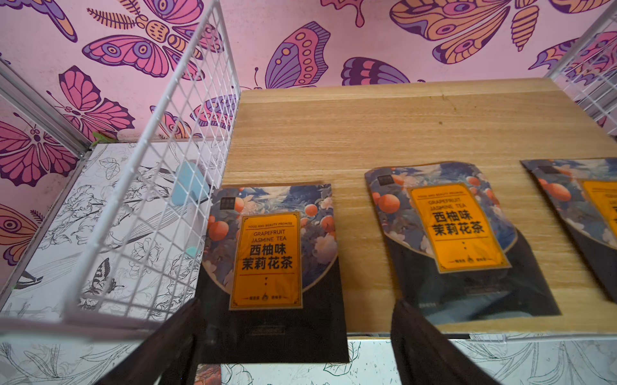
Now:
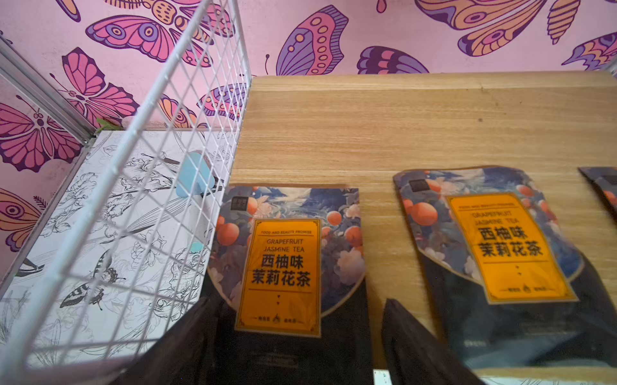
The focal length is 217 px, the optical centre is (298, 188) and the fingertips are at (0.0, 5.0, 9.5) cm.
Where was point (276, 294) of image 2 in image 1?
[264, 277]
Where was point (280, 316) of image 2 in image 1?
[268, 294]
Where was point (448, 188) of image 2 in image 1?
[409, 181]
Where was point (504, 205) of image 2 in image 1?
[455, 193]
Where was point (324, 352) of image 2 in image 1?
[306, 319]
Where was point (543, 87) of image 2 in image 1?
[495, 93]
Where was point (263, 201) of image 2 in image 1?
[249, 200]
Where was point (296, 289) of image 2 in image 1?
[281, 271]
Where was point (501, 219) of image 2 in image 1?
[451, 205]
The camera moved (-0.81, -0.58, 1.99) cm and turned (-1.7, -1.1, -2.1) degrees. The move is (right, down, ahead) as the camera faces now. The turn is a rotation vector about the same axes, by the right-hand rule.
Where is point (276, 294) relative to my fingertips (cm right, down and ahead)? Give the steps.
In image 1: (264, 277)
Lens distortion: small
Corrected for the turn = (264, 277) rotated by (1.7, 1.1, 2.1) degrees = (266, 268)
Parallax in y = 268 − 294 = -26 px
Pixels from centre = 268 − 188 = 80 px
Depth = (focal length × move down − pixels from centre × move ahead) / parallax = (217 × (-0.58) − 80 × 1.99) / (-26) = (-125.86 − 159.2) / (-26) = -285.06 / (-26) = 11.0 cm
Right of the camera ≈ -1.1 cm
Down from the camera ≈ 5.1 cm
Offset = (right, down, depth) − fingertips = (-1.1, 5.1, 11.0) − (0.0, 5.0, 9.5) = (-1.1, 0.1, 1.5) cm
Between the fingers? maybe
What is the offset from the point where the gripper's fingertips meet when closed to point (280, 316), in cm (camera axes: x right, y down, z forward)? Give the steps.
In image 1: (268, 294)
Lens distortion: small
Corrected for the turn = (268, 294) rotated by (1.7, 1.1, 2.1) degrees = (269, 285)
Parallax in y = 285 − 316 = -31 px
Pixels from centre = 285 − 188 = 97 px
Depth = (focal length × move down − pixels from centre × move ahead) / parallax = (217 × (-0.58) − 97 × 1.99) / (-31) = (-125.86 − 193.03) / (-31) = -318.89 / (-31) = 10.3 cm
Right of the camera ≈ -0.9 cm
Down from the camera ≈ 5.7 cm
Offset = (right, down, depth) − fingertips = (-0.9, 5.7, 10.3) − (0.0, 5.0, 9.5) = (-0.9, 0.7, 0.8) cm
Between the fingers? yes
